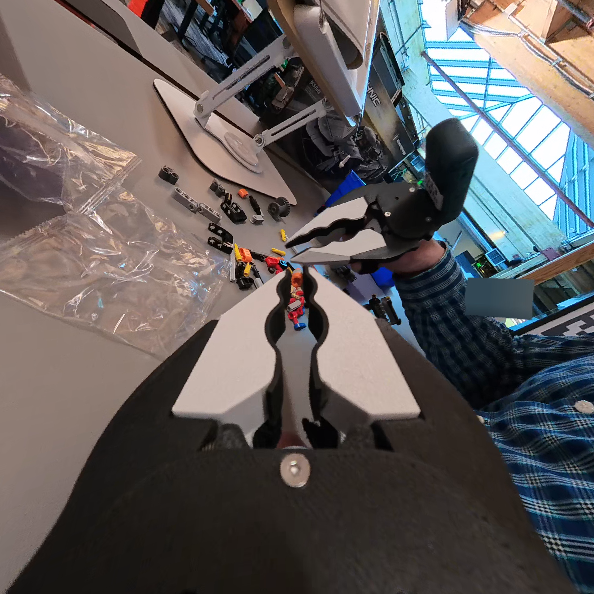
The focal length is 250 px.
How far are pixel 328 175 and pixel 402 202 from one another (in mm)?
548

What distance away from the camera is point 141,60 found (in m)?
0.341

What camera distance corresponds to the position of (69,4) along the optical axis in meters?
0.275

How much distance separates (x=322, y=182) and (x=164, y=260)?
0.697m

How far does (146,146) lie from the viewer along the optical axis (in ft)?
0.771

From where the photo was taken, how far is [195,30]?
3.883 metres

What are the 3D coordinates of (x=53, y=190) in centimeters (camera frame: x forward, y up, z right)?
(14.5, 6.2, -14.2)

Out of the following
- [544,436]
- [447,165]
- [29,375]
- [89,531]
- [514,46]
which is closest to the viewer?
[89,531]

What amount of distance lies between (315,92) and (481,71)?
695.5cm

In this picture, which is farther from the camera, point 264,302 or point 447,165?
point 447,165

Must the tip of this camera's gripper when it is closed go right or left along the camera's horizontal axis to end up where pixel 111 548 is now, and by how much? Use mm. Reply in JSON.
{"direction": "left", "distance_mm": 30}

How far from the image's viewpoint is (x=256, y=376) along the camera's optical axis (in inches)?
2.87

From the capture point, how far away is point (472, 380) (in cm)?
37.5

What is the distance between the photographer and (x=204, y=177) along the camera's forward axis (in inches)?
11.12

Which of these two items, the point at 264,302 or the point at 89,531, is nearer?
the point at 89,531

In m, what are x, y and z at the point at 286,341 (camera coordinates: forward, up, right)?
(0.230, -0.041, -0.010)

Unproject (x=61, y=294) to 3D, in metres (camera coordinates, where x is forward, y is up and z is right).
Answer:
(0.122, 0.001, -0.115)

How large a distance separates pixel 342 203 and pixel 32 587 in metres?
0.298

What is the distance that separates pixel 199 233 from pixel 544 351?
468 millimetres

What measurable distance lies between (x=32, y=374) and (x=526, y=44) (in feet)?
17.667

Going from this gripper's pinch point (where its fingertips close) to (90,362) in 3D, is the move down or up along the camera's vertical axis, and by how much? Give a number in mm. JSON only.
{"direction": "down", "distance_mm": 46}

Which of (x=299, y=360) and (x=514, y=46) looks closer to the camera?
(x=299, y=360)

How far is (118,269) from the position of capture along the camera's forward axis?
14.9cm

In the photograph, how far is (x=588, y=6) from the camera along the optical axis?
2.736m

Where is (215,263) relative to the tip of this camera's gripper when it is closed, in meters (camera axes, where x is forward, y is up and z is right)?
(0.061, 0.013, -0.070)

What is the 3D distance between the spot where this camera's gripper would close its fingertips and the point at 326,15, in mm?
268

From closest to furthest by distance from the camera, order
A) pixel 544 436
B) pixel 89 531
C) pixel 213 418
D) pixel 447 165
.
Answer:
pixel 89 531, pixel 213 418, pixel 447 165, pixel 544 436
